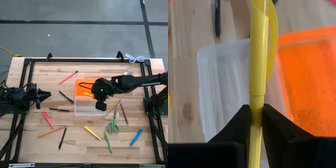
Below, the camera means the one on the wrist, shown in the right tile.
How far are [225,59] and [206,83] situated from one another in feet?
0.188

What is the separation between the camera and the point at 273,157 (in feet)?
0.246

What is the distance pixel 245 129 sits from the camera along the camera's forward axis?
68 millimetres

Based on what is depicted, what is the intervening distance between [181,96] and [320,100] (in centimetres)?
25.2

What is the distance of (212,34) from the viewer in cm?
30.4

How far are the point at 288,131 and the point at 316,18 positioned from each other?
31.2cm

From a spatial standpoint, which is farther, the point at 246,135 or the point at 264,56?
the point at 264,56

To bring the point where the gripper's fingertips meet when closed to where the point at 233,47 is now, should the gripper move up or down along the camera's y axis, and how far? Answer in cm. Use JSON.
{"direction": "up", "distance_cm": 8.5}

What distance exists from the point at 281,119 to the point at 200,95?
0.226 meters

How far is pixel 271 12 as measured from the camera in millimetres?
91

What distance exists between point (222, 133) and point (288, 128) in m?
0.029

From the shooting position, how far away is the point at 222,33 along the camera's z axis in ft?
1.000

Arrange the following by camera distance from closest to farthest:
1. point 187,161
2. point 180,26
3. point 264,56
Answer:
1. point 187,161
2. point 264,56
3. point 180,26

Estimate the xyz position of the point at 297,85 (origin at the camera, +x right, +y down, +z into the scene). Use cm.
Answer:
(8.1, 0.2, 27.9)

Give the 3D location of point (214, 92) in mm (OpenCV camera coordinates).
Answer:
(-70, 15, 277)

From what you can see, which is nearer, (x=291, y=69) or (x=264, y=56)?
(x=264, y=56)

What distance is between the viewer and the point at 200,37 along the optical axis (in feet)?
0.991

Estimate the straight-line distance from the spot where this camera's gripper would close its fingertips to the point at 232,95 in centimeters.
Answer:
17.2

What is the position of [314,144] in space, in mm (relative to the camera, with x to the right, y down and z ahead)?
(16, 16, 41)

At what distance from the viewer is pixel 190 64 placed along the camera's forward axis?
0.289 m

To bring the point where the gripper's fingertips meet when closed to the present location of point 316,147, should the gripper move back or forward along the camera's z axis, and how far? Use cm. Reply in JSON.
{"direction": "back", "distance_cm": 7.0}

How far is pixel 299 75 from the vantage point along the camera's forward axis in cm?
28.3

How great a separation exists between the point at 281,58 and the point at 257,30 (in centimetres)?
20.6

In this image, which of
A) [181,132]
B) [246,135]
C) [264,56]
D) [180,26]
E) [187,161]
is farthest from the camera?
[180,26]

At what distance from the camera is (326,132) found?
0.857 ft

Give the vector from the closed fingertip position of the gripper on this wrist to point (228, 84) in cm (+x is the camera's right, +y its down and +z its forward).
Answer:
(-4.7, -1.8, 17.1)
